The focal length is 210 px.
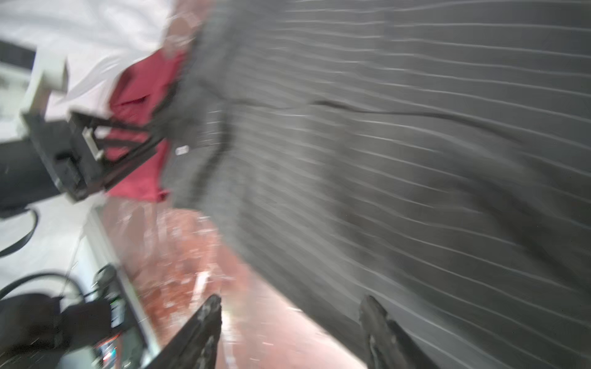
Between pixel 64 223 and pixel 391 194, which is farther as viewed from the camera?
pixel 64 223

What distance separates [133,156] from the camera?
0.751ft

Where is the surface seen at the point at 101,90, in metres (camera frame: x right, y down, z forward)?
(-0.432, -0.209, 0.483)

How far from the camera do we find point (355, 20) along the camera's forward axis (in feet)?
0.657

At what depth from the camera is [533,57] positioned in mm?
124

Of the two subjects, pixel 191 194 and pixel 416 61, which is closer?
pixel 416 61

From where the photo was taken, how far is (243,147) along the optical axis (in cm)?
25.0

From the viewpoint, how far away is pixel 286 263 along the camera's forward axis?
0.643ft

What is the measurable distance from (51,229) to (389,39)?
30.21 inches

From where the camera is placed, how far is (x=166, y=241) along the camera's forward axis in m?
0.324

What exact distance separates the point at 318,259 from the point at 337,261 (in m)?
0.016

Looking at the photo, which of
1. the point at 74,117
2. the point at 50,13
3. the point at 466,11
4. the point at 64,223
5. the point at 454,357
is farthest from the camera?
the point at 64,223

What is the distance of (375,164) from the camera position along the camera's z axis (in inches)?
6.50

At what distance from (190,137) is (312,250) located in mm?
231

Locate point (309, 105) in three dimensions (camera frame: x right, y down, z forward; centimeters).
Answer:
(2.2, -7.7, 21.1)

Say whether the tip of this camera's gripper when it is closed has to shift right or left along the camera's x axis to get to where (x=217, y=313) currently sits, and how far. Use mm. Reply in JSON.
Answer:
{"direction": "left", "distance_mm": 29}

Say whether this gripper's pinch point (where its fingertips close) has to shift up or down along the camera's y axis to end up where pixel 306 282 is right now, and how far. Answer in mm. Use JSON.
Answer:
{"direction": "down", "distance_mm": 28}

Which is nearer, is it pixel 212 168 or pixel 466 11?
pixel 466 11

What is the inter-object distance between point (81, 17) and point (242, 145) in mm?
491

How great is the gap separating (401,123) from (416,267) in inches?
3.87

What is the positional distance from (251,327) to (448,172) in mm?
217

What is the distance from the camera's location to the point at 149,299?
12.79 inches

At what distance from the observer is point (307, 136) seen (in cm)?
20.5

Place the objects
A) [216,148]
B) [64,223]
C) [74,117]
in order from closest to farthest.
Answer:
1. [74,117]
2. [216,148]
3. [64,223]

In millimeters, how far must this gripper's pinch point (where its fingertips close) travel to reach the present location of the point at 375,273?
86

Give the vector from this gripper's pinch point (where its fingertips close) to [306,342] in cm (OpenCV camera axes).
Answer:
(1.7, 7.6, 8.6)

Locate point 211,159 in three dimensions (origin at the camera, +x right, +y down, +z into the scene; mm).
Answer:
(-105, -34, 285)
